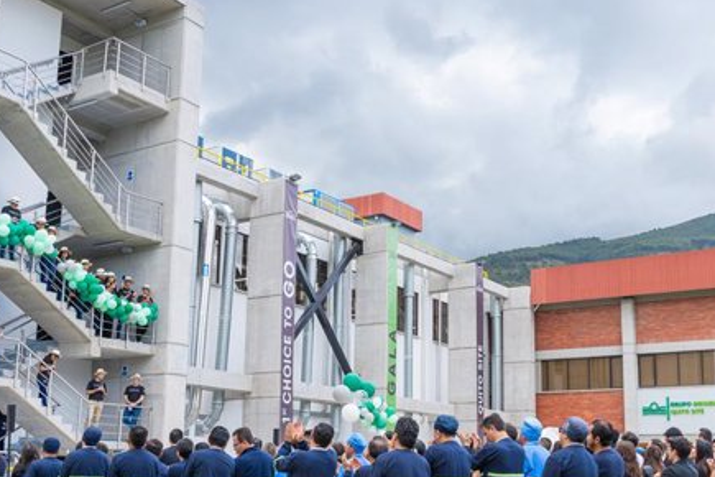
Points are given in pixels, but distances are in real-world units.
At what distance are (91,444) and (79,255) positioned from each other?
50.8 feet

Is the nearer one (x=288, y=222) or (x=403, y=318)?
(x=288, y=222)

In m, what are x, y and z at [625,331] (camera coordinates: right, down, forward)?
(11.43, 3.96, 36.98)

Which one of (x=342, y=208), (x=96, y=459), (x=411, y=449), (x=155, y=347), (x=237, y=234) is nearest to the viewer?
(x=411, y=449)

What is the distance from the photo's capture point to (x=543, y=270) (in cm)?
3913

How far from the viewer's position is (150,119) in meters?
24.3

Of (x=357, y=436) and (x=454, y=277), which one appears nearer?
(x=357, y=436)

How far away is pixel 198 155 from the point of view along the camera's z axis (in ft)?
82.4

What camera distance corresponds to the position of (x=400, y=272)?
3563 centimetres

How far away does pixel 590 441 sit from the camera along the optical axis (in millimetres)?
8153

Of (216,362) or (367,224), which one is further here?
(367,224)

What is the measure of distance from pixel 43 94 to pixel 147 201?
366cm

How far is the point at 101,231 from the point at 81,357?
322cm

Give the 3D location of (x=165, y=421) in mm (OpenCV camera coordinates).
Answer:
(-4899, 4677, 22359)

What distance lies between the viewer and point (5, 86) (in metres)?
20.5

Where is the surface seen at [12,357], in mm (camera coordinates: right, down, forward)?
(-8080, 2804, 20769)

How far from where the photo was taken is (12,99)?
2002 cm

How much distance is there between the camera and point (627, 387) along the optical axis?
36.4 metres

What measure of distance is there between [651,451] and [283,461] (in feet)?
15.5

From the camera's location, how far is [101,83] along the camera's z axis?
2261 centimetres

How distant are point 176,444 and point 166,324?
12.1 meters

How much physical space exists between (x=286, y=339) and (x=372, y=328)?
5.68m

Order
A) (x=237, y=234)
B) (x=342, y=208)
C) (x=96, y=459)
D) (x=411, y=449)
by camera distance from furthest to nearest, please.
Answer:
1. (x=342, y=208)
2. (x=237, y=234)
3. (x=96, y=459)
4. (x=411, y=449)
